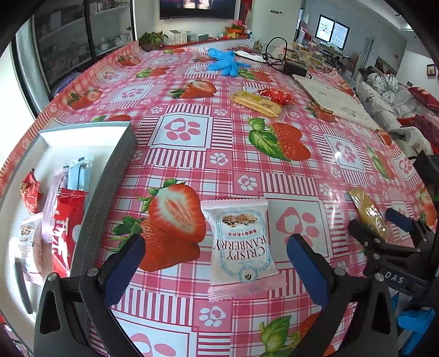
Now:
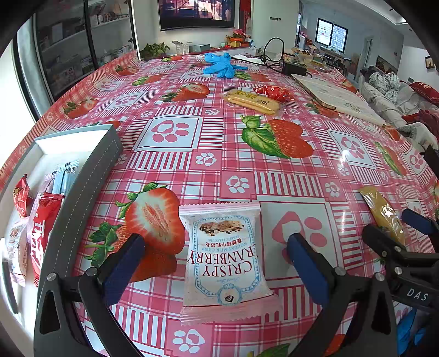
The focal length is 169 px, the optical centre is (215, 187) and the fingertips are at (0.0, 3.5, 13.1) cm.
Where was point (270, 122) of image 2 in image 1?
[273, 125]
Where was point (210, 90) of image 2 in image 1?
[216, 88]
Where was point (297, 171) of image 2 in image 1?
[296, 173]
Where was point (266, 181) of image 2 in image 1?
[271, 181]
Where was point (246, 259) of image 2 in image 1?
[260, 246]
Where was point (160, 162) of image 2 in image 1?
[177, 160]
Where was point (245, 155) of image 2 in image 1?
[253, 156]
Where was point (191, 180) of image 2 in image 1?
[208, 177]
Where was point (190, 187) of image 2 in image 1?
[206, 184]
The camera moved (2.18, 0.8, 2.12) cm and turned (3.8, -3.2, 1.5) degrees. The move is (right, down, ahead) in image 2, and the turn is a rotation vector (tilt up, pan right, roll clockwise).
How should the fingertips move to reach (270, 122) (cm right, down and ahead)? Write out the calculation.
In image 1: (273, 125)
Lens distortion: small
Corrected for the turn = (273, 125) rotated by (-3.8, 3.2, -1.5) degrees = (281, 135)
Disparity in y = 135 - 122 = 13 px
Pixels from centre = 135 - 187 = -52 px
Depth = (focal length × move down - pixels from centre × move ahead) / disparity = (169 × 0.8 - (-52) × 2.12) / 13 = (135.2 - (-110.24)) / 13 = 245.44 / 13 = 18.9 cm
Right of the camera ≈ 6.7 cm
Down from the camera ≈ -8.0 cm
From the fingertips = (right, down, depth) - fingertips = (6.7, -8.0, 18.9) - (0.0, 3.5, 13.1) = (6.7, -11.5, 5.8) cm
Would the fingertips close on that exact spot? no
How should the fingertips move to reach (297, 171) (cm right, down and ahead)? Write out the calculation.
In image 1: (296, 173)
Lens distortion: too large to triangulate
Estimated depth ≈ 14.8 cm
Right of the camera ≈ 7.8 cm
Down from the camera ≈ -1.5 cm
From the fingertips = (right, down, depth) - fingertips = (7.8, -1.5, 14.8) - (0.0, 3.5, 13.1) = (7.8, -5.0, 1.7) cm
Would the fingertips close on that exact spot? no
